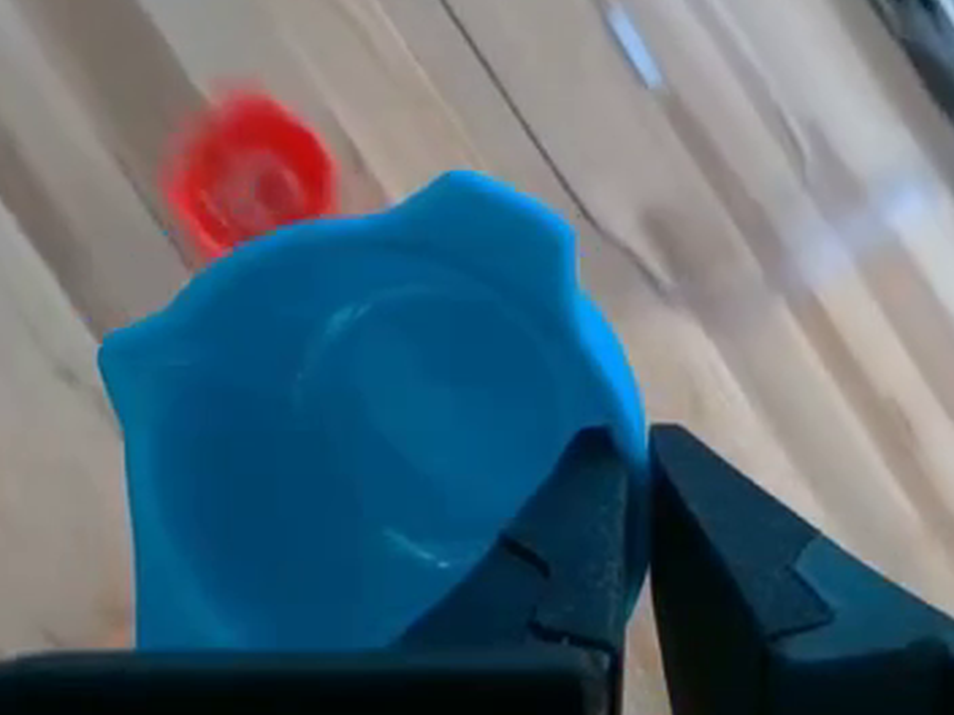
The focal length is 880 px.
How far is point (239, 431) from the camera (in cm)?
12.1
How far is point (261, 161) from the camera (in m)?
0.359
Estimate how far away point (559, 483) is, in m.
0.086
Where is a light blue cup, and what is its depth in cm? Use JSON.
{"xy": [359, 388], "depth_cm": 12.8}
